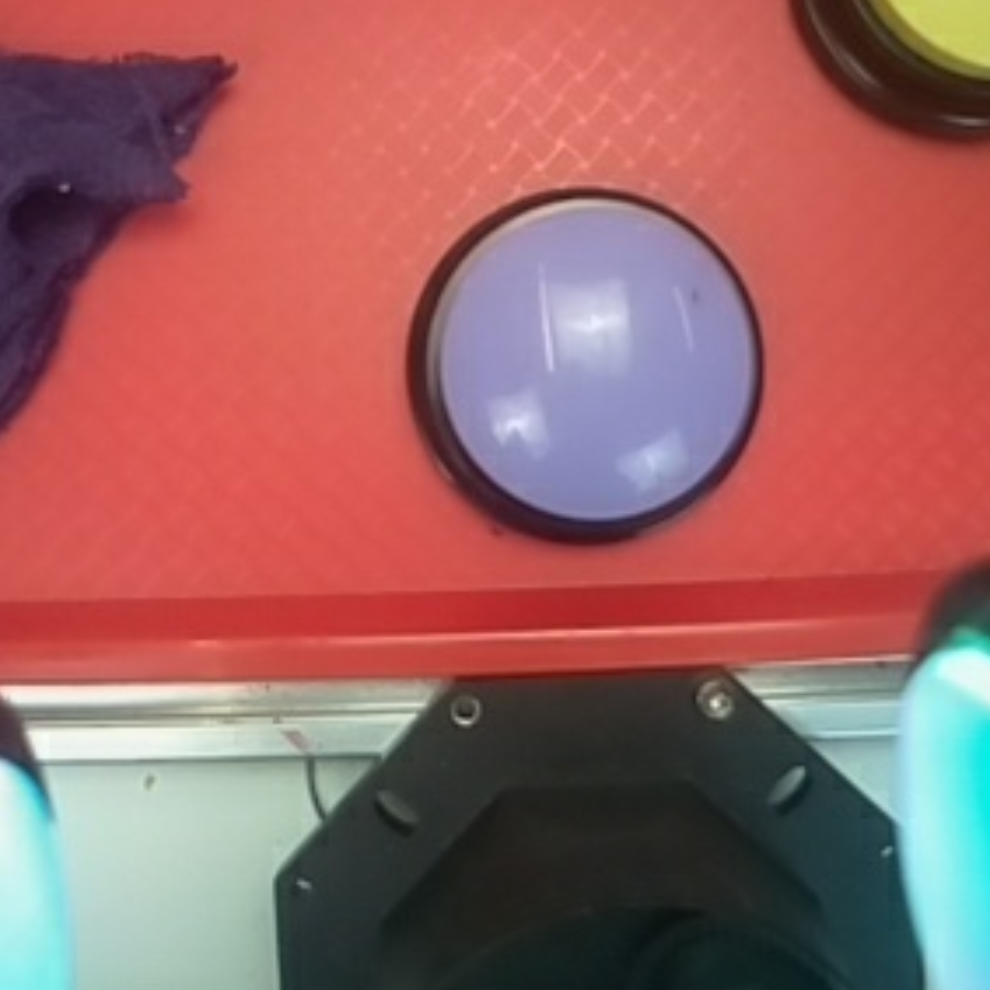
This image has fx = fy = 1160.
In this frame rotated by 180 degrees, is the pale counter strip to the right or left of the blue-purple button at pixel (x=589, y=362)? right
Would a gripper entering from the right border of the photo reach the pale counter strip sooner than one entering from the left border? no
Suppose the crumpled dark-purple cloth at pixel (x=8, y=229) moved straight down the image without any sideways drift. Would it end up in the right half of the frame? no
